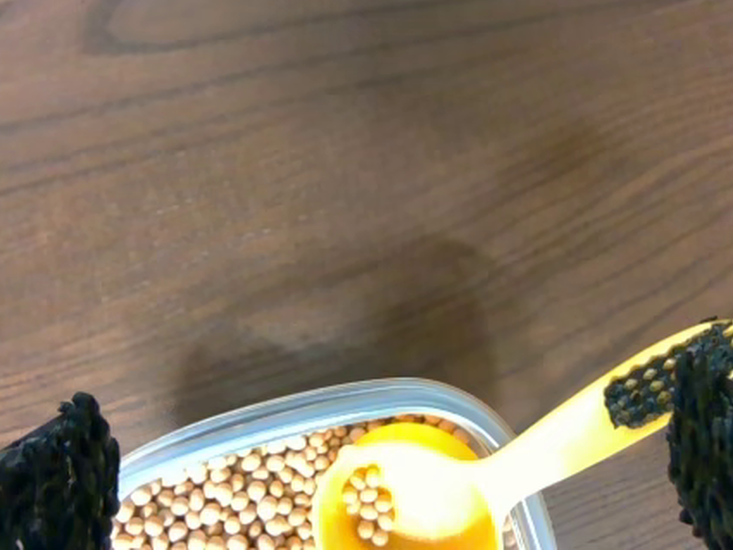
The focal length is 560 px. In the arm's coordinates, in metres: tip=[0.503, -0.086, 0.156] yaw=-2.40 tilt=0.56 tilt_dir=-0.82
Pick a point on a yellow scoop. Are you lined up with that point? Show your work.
Yellow scoop: at (456, 490)
Where the gripper would land: (375, 379)
Gap right in the picture ≈ 0.026 m
Gap up in the picture ≈ -0.034 m
Picture right, in the arm's axes = (cos(yaw), sin(yaw)) = (cos(-2.40), sin(-2.40)) = (-0.737, -0.675)
Picture up, in the arm's axes = (-sin(yaw), cos(yaw)) = (0.675, -0.737)
Move = gap right × picture right + gap up × picture up = 0.026 × (-0.737, -0.675) + (-0.034) × (0.675, -0.737) = (-0.042, 0.008) m
Goal = tip + move = (0.503, -0.086) + (-0.042, 0.008) = (0.461, -0.078) m
Length of the move = √((-0.042)² + 0.008²) = 0.043 m
Lined up (within 0.02 m)? 0.043 ≥ 0.02, so no
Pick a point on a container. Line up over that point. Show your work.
Container: at (345, 404)
Where the gripper would land: (375, 379)
Gap right in the picture ≈ -0.010 m
Gap up in the picture ≈ -0.007 m
Picture right, in the arm's axes = (cos(yaw), sin(yaw)) = (cos(-2.40), sin(-2.40)) = (-0.737, -0.675)
Picture up, in the arm's axes = (-sin(yaw), cos(yaw)) = (0.675, -0.737)
Move = gap right × picture right + gap up × picture up = -0.010 × (-0.737, -0.675) + (-0.007) × (0.675, -0.737) = (0.003, 0.012) m
Goal = tip + move = (0.503, -0.086) + (0.003, 0.012) = (0.506, -0.074) m
Length of the move = √(0.003² + 0.012²) = 0.012 m
Lined up before moving (within 0.02 m)? 0.012 < 0.02, so yes
